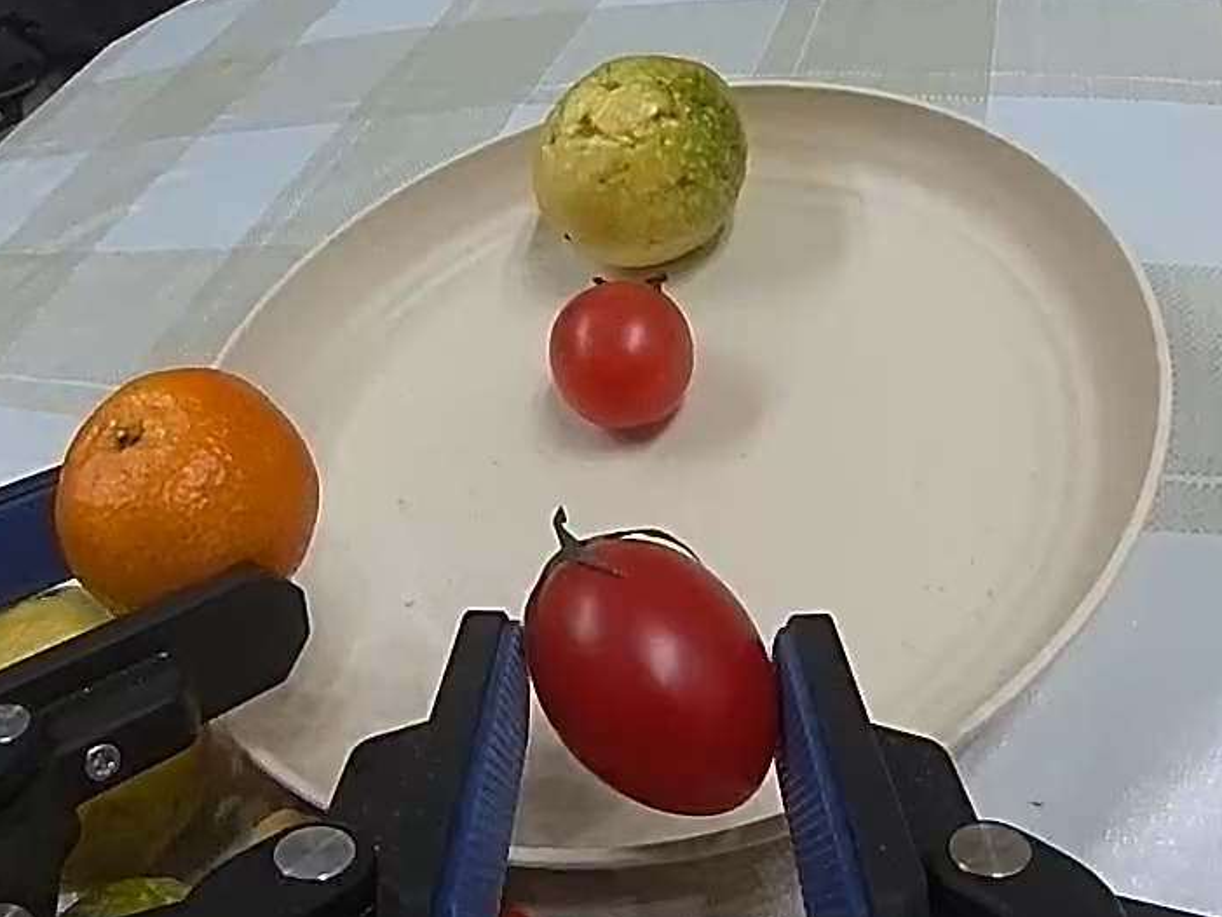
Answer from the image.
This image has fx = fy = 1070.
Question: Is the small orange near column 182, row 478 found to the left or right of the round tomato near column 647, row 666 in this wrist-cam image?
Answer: left

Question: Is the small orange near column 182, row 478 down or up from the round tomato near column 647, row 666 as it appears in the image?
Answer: up

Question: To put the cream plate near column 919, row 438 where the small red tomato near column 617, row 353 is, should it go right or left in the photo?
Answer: left

